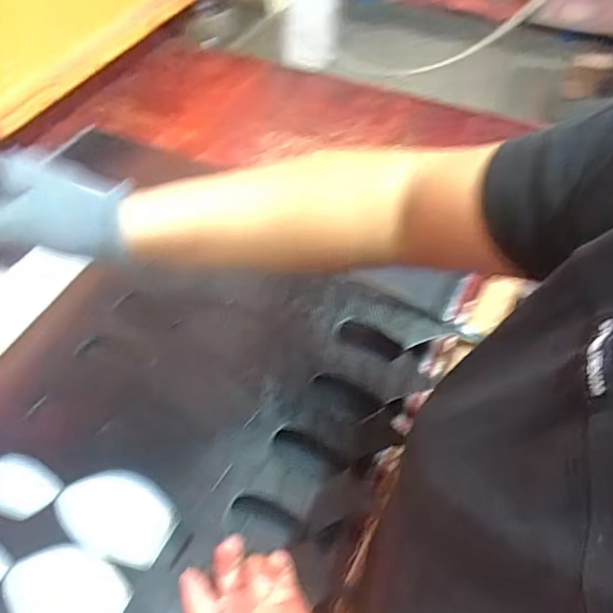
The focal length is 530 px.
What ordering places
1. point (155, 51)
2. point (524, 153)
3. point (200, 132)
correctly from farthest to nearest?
point (155, 51)
point (200, 132)
point (524, 153)

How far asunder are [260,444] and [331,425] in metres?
0.068

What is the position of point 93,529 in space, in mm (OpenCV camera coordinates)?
(-171, 180, 402)

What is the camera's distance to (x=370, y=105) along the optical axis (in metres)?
0.852

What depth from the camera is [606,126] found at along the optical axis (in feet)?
0.912

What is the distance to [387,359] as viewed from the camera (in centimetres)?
52.7

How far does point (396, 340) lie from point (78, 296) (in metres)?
0.320

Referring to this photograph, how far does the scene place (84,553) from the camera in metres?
0.392

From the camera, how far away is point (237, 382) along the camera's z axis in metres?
0.497

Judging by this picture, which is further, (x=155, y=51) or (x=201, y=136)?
(x=155, y=51)

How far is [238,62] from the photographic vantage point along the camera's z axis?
92.7 centimetres

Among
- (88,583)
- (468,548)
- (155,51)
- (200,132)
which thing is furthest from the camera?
(155,51)

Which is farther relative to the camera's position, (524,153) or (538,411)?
(524,153)

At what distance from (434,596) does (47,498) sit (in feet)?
1.100

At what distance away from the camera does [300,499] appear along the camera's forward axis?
0.435 m

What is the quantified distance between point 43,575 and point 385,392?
326 mm

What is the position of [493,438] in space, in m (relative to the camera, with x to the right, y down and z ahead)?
(0.084, 0.061, 0.244)

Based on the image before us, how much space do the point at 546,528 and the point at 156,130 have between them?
0.768 m

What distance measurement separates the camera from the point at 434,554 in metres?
0.239

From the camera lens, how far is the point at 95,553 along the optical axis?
39.2 centimetres

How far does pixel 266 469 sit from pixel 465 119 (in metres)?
0.627

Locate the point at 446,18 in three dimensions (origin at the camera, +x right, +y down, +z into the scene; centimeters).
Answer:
(56.4, -116.7, 235.7)
